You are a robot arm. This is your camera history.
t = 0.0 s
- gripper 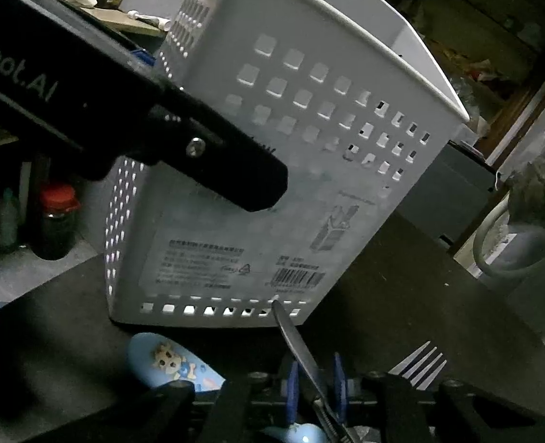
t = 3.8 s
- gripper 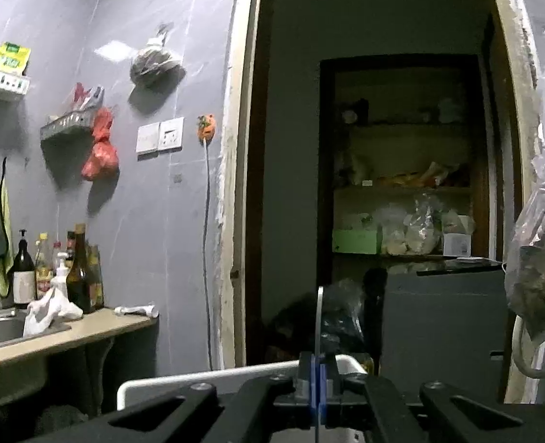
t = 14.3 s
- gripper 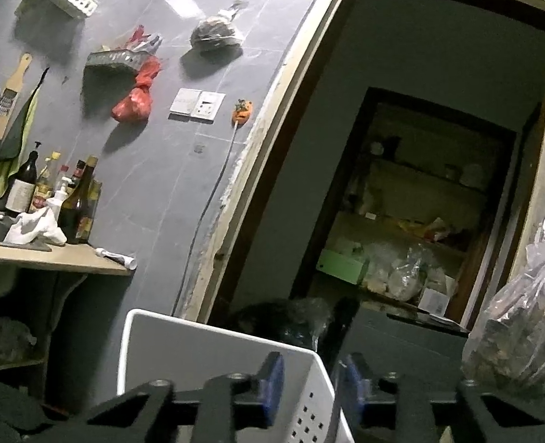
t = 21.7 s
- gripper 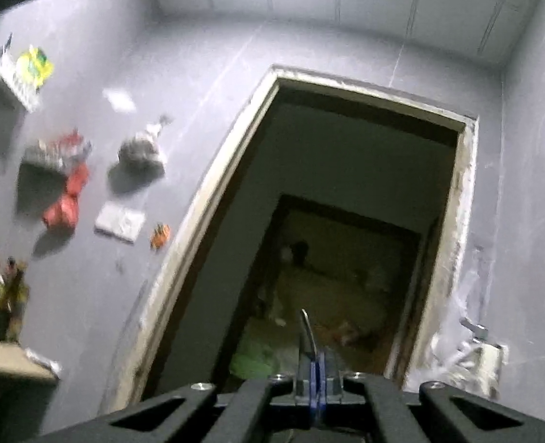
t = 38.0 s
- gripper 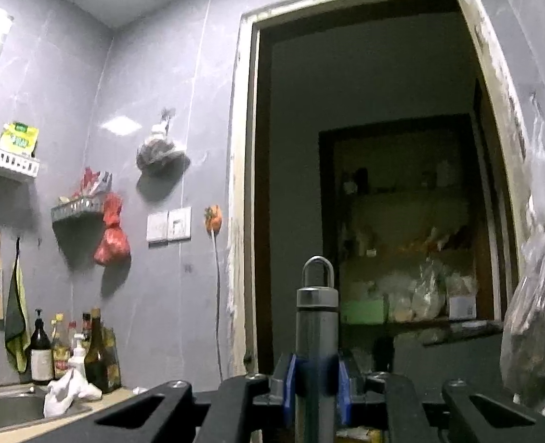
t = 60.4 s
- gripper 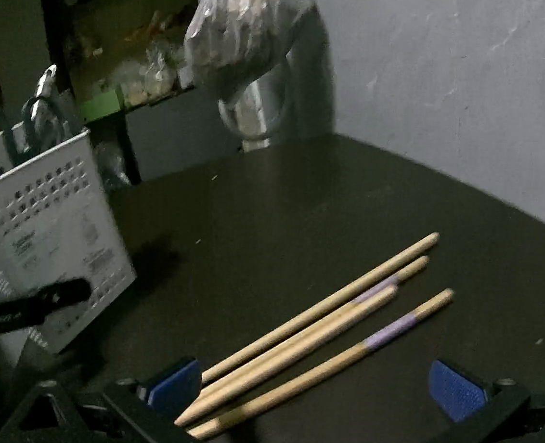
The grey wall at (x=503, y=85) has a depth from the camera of 10.4in.
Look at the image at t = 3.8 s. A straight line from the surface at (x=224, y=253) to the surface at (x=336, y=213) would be 49.5in long.
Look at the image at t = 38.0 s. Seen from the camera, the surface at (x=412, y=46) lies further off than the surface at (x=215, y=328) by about 27.9in.
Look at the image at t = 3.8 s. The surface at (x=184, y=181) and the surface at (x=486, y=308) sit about 38.0in from each other.
